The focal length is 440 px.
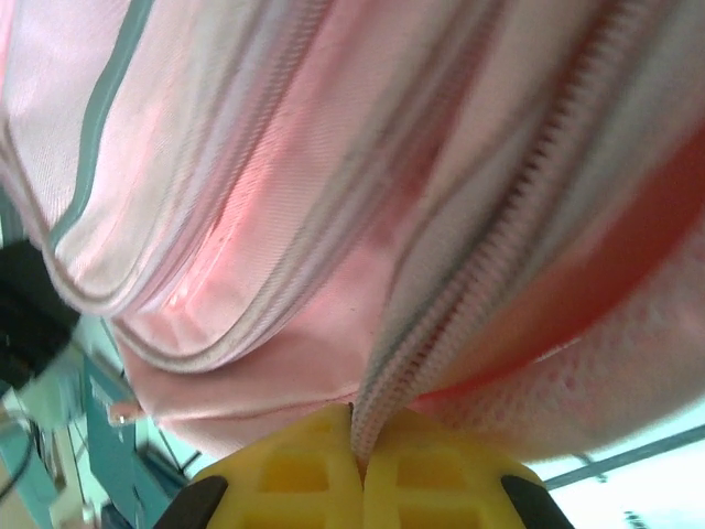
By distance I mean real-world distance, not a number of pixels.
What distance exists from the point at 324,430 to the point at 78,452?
1.882ft

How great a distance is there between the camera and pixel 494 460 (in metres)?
0.07

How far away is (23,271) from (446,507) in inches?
9.76

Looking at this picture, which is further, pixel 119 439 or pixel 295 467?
pixel 119 439

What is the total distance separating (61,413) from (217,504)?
0.44 m

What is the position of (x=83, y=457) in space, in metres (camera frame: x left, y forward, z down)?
(0.316, 0.507, 0.222)

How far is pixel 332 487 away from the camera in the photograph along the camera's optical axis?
0.06 m

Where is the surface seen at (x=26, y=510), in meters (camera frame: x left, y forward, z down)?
(0.379, 0.503, 0.281)

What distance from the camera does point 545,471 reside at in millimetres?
157

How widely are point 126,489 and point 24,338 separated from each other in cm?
25.4

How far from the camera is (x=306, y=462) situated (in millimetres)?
72

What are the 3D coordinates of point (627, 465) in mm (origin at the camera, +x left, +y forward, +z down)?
(-89, 140, 64)

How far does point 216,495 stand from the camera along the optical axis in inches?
2.42

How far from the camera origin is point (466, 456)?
70 millimetres

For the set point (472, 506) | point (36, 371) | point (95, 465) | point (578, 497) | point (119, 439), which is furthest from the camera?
point (95, 465)

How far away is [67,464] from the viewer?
1.728 feet

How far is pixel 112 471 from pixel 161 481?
0.11 m

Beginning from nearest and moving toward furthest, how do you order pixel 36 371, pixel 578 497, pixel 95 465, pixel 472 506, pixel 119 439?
pixel 472 506 → pixel 578 497 → pixel 36 371 → pixel 119 439 → pixel 95 465

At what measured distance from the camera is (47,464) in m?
0.52

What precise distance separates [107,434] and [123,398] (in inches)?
2.97

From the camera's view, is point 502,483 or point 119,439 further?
point 119,439

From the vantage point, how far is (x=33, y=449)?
20.21 inches

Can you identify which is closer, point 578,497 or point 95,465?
point 578,497
